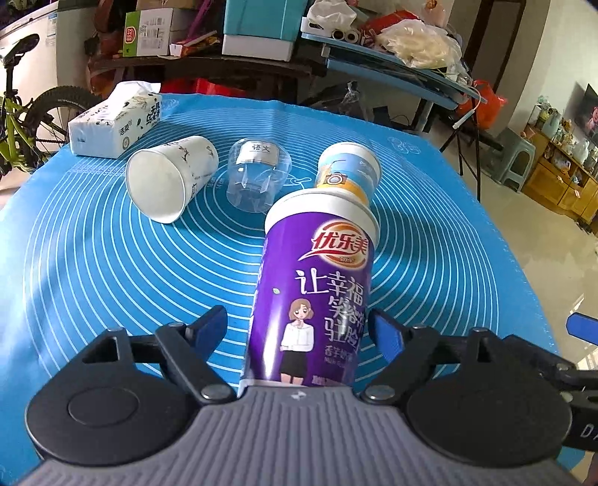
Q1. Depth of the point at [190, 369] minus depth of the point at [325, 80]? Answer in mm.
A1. -1026 mm

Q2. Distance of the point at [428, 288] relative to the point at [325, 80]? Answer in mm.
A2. 1158 mm

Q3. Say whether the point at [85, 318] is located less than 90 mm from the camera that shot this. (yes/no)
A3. no

